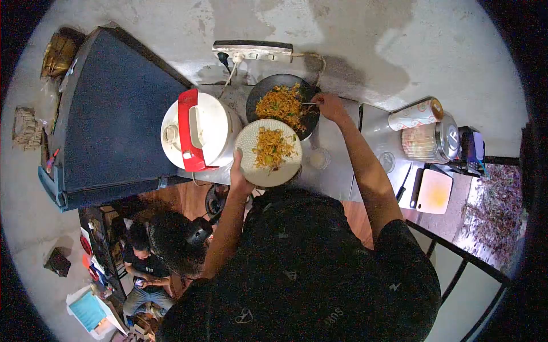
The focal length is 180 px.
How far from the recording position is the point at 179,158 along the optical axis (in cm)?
51.5

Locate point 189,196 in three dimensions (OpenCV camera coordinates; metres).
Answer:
(-0.722, 0.273, 1.551)

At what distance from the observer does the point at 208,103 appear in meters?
0.500

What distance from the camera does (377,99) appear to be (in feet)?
1.923

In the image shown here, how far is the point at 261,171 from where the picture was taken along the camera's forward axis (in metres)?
0.543

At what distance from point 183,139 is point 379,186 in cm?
54.1

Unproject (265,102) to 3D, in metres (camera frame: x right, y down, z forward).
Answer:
(0.000, -0.236, 0.596)

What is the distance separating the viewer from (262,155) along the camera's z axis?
0.530 m

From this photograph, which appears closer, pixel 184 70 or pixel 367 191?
pixel 367 191

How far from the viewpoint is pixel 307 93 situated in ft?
1.944

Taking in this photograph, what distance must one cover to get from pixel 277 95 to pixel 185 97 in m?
0.317

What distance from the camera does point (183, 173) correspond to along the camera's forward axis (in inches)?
29.65

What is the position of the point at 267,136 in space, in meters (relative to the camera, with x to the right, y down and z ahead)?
(0.007, -0.097, 0.539)

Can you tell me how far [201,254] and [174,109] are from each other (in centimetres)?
65.3

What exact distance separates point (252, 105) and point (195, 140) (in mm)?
249

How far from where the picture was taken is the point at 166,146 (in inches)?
20.15

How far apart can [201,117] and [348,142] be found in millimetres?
437

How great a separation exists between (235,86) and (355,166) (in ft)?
1.986

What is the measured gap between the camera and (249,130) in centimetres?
55.1
